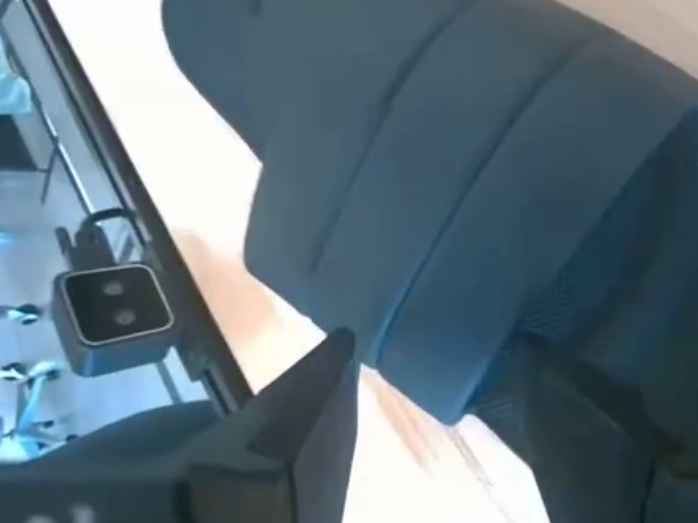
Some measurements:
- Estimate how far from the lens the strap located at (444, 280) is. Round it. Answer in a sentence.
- The distance between the camera and the strap located at (444, 280) comes out to 11 centimeters.
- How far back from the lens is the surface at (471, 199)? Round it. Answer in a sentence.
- From the viewpoint of this photo, the surface at (471, 199) is 11 centimeters away.
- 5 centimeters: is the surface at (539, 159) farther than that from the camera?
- yes
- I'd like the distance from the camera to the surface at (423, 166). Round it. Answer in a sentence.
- From where the picture was taken, the surface at (423, 166) is about 11 centimeters away.
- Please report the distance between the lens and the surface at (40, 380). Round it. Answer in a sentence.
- Looking through the camera, the surface at (40, 380) is about 295 centimeters away.
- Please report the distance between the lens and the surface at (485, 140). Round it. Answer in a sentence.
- The estimated depth of the surface at (485, 140) from the camera is 10 centimeters.
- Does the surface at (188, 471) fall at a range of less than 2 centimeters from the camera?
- no
